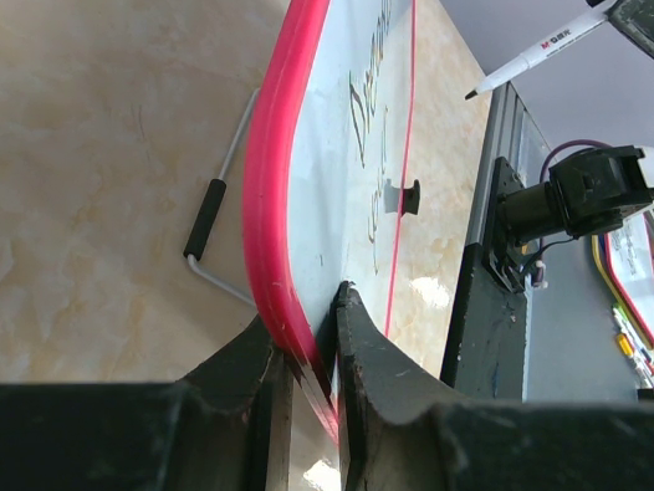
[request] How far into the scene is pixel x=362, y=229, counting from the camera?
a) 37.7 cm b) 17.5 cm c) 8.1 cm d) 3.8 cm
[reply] b)
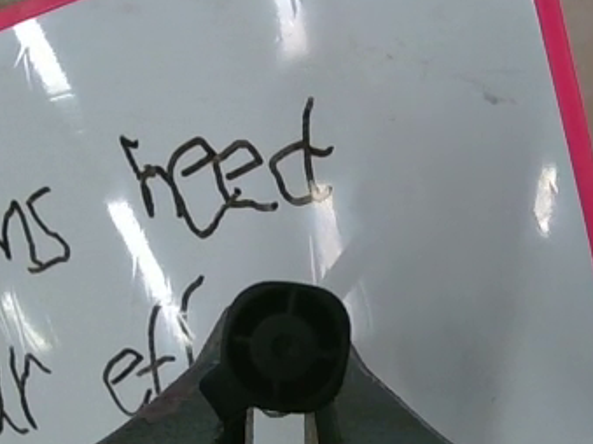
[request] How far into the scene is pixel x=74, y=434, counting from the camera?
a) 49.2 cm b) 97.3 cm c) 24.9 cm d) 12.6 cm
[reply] c)
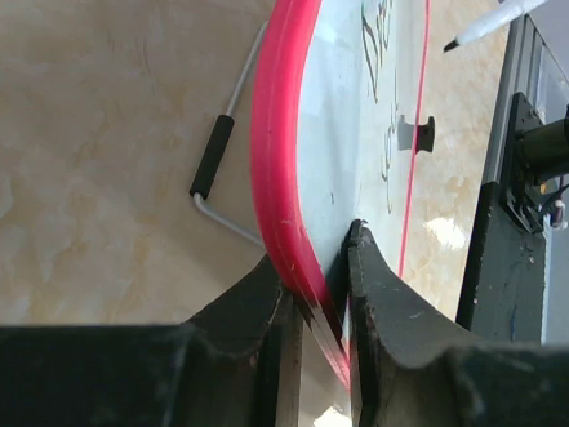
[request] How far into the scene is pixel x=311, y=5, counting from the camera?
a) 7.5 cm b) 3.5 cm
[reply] a)
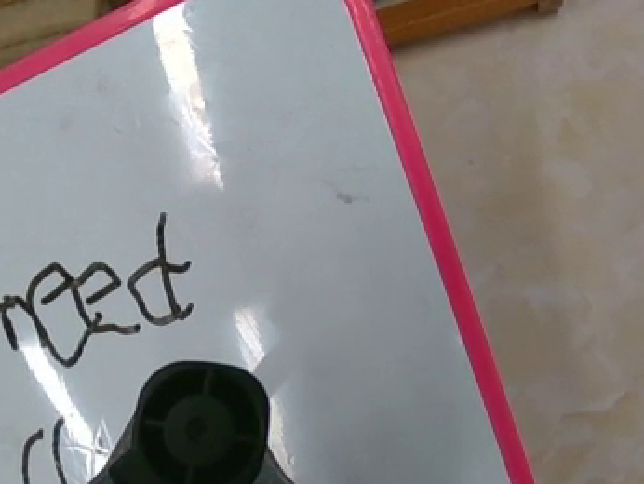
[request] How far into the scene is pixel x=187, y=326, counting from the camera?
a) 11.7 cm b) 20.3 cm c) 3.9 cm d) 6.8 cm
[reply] b)
